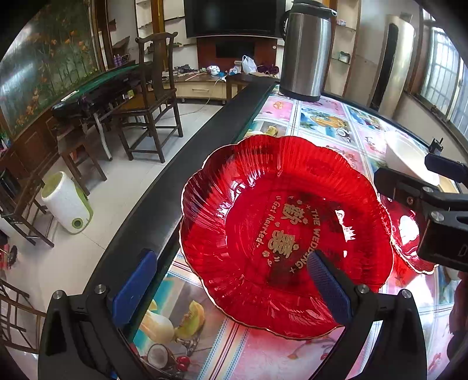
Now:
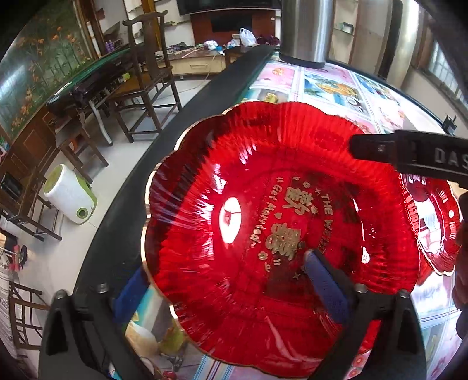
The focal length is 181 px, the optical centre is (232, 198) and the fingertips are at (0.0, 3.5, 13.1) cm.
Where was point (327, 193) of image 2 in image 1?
[316, 208]
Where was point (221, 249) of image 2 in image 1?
[233, 247]
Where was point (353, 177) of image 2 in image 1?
[338, 198]
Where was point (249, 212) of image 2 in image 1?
[254, 221]
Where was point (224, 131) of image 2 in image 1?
[237, 157]
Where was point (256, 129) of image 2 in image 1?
[261, 157]
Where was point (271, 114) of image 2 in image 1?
[273, 145]
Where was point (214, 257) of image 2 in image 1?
[229, 253]
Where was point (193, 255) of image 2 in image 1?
[214, 250]
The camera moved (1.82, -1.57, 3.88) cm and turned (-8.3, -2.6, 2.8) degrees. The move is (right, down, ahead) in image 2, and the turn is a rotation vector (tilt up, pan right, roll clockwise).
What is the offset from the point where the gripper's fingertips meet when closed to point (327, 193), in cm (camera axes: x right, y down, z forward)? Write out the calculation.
Same point in image 1: (316, 208)
Lens distortion: too large to triangulate
Depth ~ 15.0 cm
Right of the camera ~ 8.8 cm
Down from the camera ~ -0.5 cm
From the fingertips = (right, down, depth) - fingertips = (8.8, -0.5, 15.0) - (0.0, 3.5, 13.1) = (8.8, -4.0, 1.9) cm
Is that point where the fingertips would close? no
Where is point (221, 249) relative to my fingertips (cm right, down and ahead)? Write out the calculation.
Same point in image 1: (233, 247)
Lens distortion: small
Without the rotation = (233, 247) rotated by (8.3, 2.6, -2.8) degrees = (243, 219)
Disparity in y = 219 - 249 = -30 px
Pixels from centre = 219 - 198 = 21 px
Depth = (focal length * move down - pixels from centre * move ahead) / disparity = (181 * (-1.57) - 21 * 3.88) / (-30) = (-284.17 - 81.48) / (-30) = -365.65 / (-30) = 12.2 cm
Right of the camera ~ -0.8 cm
Down from the camera ~ 3.6 cm
From the fingertips = (right, down, depth) - fingertips = (-0.8, 3.6, 12.2) - (0.0, 3.5, 13.1) = (-0.8, 0.1, -0.9) cm
Is that point where the fingertips would close? yes
